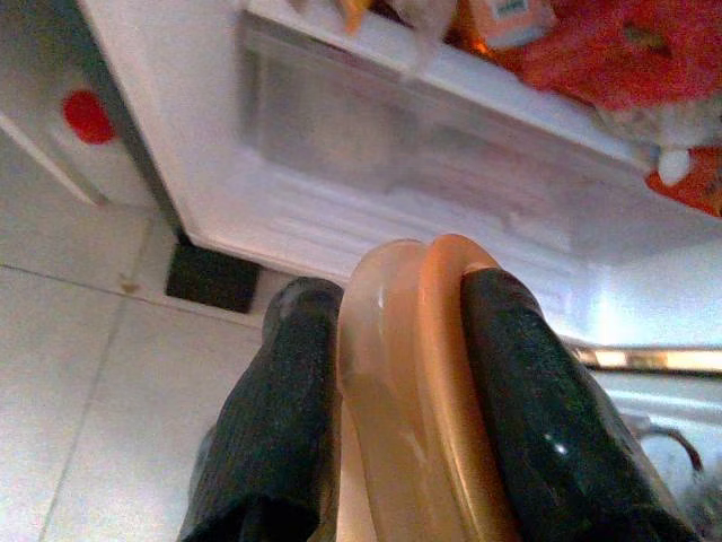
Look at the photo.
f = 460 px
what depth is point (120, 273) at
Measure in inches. 24.0 inches
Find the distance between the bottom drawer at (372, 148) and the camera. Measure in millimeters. 494 millimeters
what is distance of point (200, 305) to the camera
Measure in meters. 0.622 meters
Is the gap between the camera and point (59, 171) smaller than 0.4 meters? no
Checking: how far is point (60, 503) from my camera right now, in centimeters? 55.4 centimeters
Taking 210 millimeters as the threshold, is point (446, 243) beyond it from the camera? no
